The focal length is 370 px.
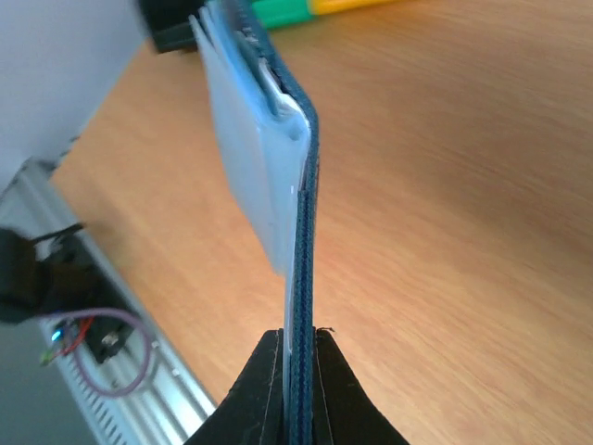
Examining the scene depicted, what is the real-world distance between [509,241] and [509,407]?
0.118 metres

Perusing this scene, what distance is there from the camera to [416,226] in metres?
0.310

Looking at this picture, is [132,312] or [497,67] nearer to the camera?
[497,67]

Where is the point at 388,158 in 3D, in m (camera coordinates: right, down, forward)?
(0.088, -0.056, 0.338)

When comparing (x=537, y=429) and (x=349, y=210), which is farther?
(x=349, y=210)

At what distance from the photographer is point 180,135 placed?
47.4 cm

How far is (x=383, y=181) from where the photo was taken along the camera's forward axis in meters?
0.335

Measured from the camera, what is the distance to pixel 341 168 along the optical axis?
35.7 cm

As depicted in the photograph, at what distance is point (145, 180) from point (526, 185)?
1.405 feet

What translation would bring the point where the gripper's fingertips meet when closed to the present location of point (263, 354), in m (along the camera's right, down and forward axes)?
(-0.007, -0.006, -0.020)

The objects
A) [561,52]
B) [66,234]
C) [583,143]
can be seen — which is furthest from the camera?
[66,234]

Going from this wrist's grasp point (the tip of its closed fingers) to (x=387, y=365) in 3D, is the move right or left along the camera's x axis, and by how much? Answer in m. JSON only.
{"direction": "right", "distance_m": 0.075}

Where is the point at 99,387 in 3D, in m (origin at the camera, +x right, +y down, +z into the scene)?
(-0.222, 0.191, 0.412)

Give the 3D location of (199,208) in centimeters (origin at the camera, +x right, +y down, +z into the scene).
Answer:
(-11.0, -1.4, 42.4)

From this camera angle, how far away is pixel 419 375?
0.915ft

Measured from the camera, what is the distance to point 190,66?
1.655 feet

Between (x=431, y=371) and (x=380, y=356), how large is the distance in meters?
0.040

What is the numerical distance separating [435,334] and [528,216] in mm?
115

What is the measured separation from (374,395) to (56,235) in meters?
0.460

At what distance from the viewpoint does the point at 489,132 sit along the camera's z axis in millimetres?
305

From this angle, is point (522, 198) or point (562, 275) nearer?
point (562, 275)

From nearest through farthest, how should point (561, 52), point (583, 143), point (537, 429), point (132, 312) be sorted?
point (537, 429)
point (583, 143)
point (561, 52)
point (132, 312)

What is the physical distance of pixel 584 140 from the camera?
0.273 meters

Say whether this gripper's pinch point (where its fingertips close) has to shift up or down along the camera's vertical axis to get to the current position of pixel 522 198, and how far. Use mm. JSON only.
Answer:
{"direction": "up", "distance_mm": 50}

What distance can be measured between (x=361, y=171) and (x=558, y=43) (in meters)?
0.191

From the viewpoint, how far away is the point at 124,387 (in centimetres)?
39.9

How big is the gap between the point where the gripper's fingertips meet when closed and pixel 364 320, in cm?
22.7
